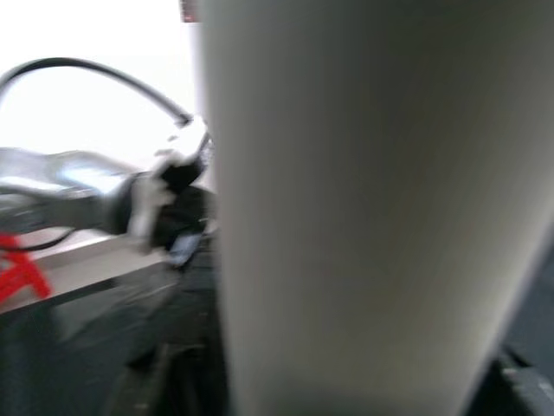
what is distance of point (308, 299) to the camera Close to 2.1 in.
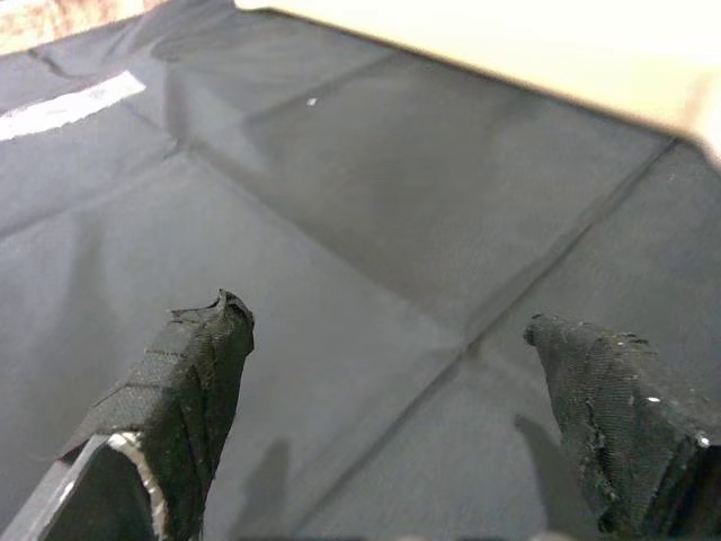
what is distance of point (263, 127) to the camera Close to 12.6 in.
